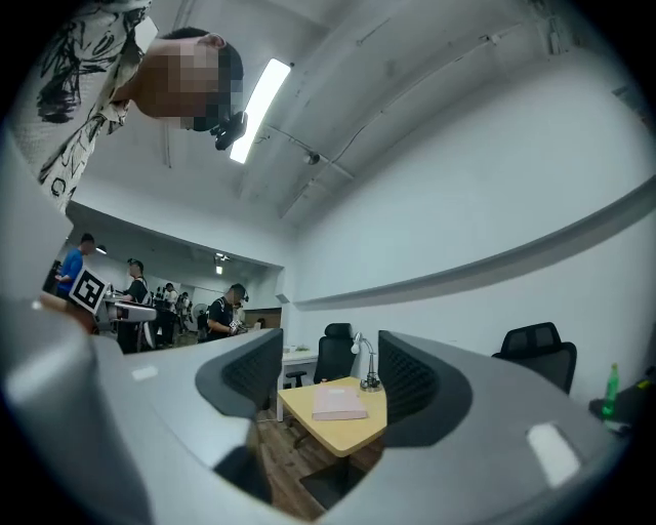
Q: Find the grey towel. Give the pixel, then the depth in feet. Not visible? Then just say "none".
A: none
